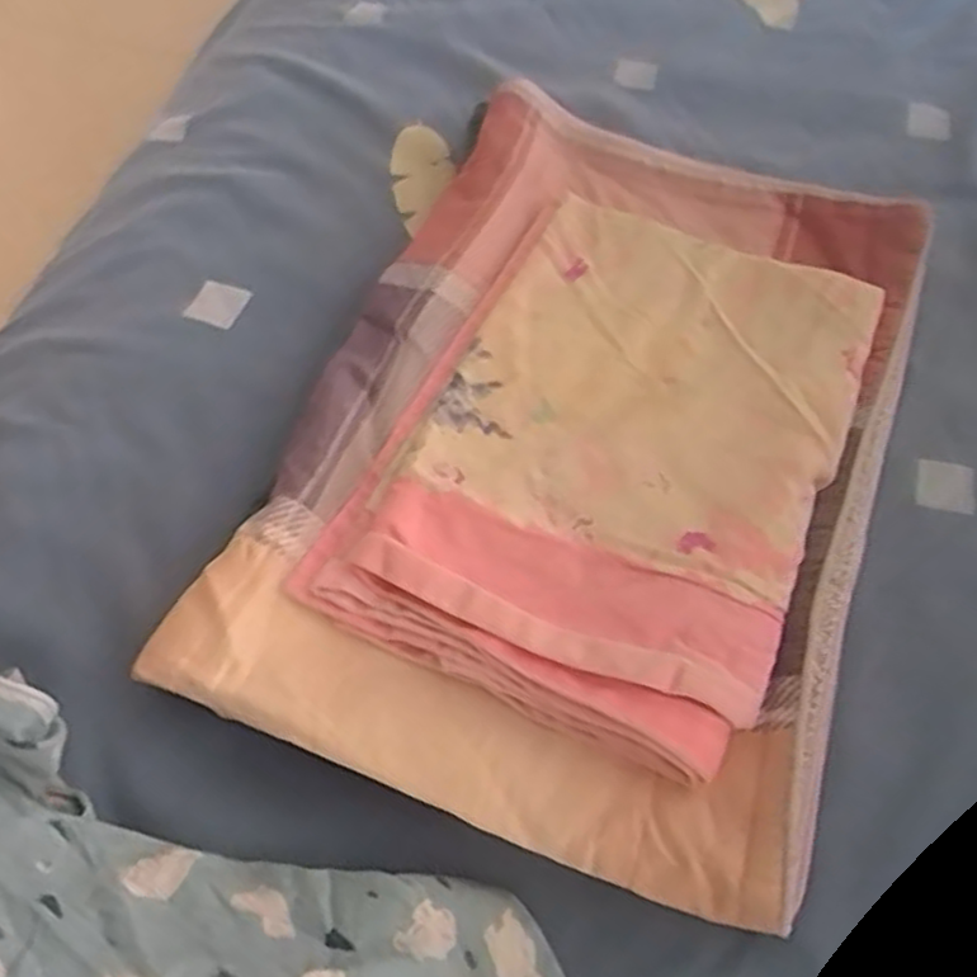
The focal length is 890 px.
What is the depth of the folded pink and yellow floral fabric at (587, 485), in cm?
42.3
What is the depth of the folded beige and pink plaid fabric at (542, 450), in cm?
44.3
